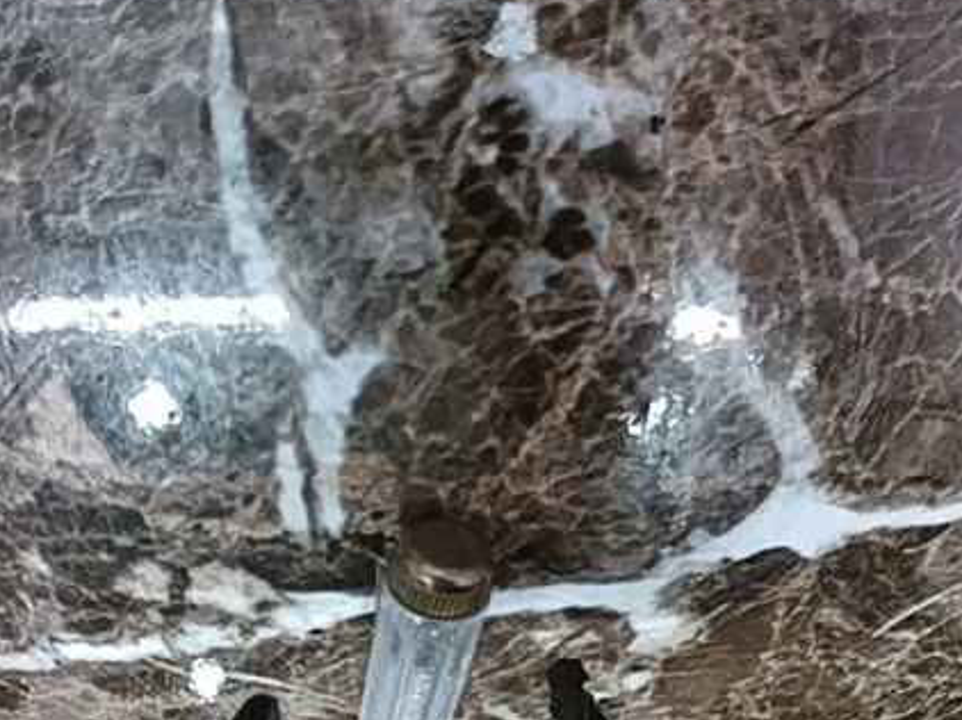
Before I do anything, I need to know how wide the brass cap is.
13 mm

